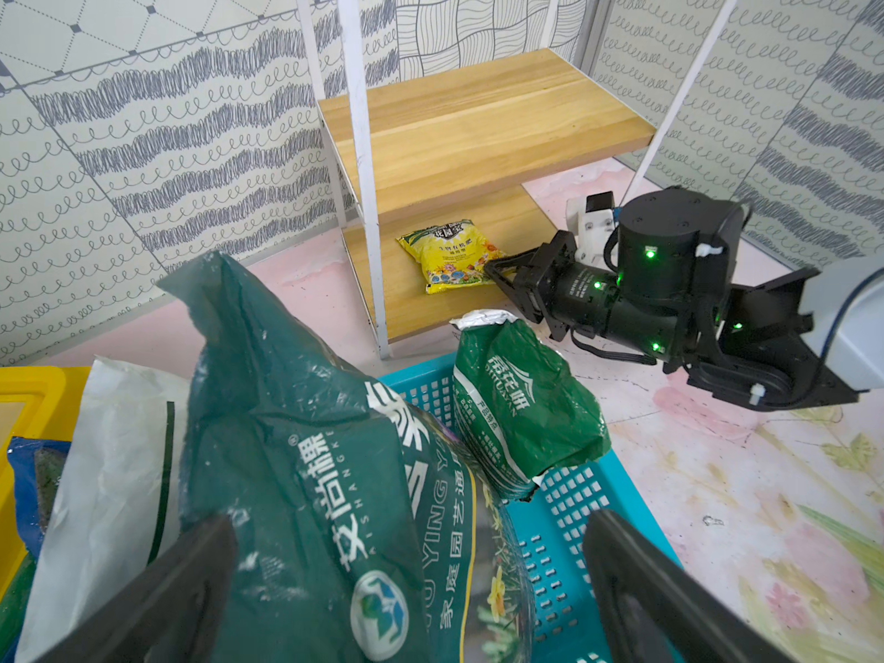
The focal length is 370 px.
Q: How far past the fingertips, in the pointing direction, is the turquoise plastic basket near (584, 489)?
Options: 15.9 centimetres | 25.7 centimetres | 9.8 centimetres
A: 15.9 centimetres
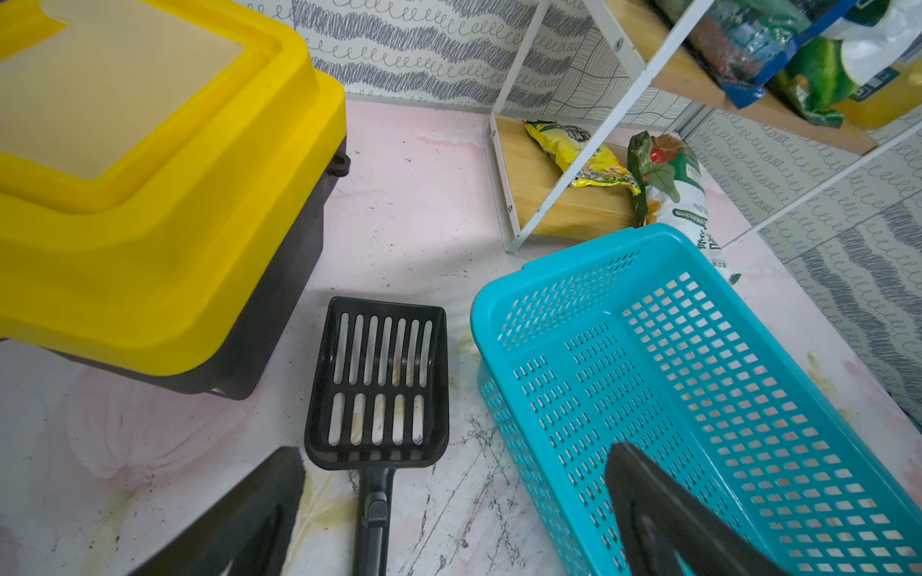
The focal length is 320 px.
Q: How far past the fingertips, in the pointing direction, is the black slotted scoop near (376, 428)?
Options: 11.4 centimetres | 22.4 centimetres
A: 11.4 centimetres
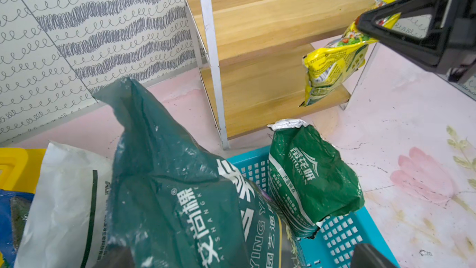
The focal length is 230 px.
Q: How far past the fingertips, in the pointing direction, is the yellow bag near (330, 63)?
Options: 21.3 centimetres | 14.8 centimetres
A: 21.3 centimetres
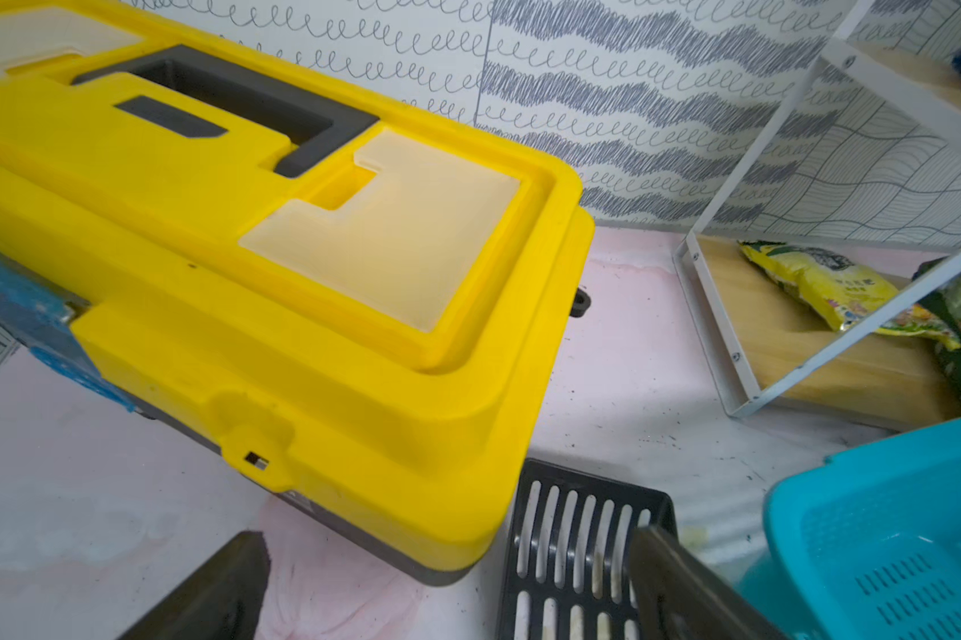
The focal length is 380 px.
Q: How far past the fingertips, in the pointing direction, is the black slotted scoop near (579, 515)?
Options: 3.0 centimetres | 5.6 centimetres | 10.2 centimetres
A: 10.2 centimetres
